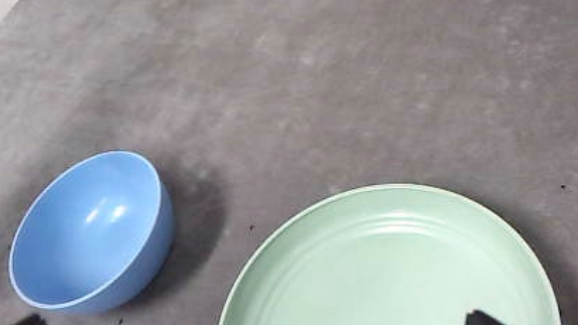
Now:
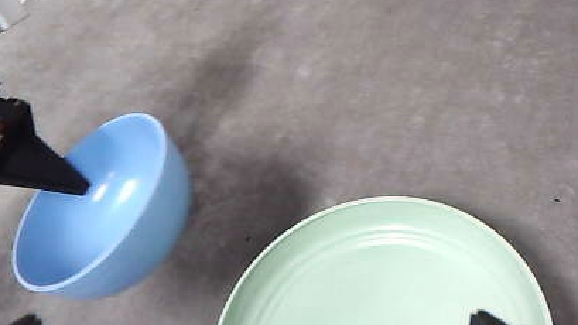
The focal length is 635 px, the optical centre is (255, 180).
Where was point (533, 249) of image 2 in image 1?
[539, 236]
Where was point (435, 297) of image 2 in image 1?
[440, 285]
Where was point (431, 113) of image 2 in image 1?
[436, 100]
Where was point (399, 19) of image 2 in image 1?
[403, 5]
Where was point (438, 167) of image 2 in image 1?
[443, 154]
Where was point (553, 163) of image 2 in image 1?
[559, 149]
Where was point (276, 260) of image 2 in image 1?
[280, 248]
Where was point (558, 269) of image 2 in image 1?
[565, 256]
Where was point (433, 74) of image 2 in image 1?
[437, 60]
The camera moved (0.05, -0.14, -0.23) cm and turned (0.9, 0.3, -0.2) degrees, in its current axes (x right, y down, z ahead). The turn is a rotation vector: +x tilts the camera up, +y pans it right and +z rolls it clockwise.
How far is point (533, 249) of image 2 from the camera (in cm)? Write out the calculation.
Same point in image 1: (539, 236)
Lens distortion: small
Corrected for the turn = (539, 236) rotated by (-0.9, -0.3, 0.2) degrees = (535, 247)
Parallax in x = 535 - 533 = 2 px, too small to triangulate
Estimated depth ≈ 37.8 cm
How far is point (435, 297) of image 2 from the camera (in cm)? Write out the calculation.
Same point in image 1: (440, 285)
Lens distortion: small
Corrected for the turn = (440, 285) rotated by (-0.9, -0.3, 0.2) degrees = (437, 296)
Parallax in x = 437 - 435 = 2 px, too small to triangulate
Estimated depth ≈ 37.9 cm
